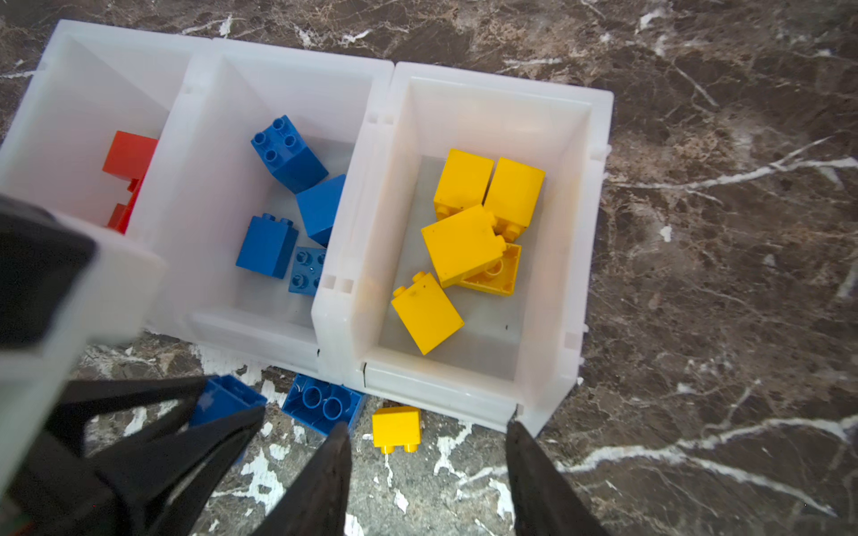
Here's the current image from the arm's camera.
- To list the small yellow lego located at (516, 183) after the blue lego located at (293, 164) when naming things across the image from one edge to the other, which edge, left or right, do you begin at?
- left
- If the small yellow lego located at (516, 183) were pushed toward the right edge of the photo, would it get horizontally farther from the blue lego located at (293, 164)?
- yes
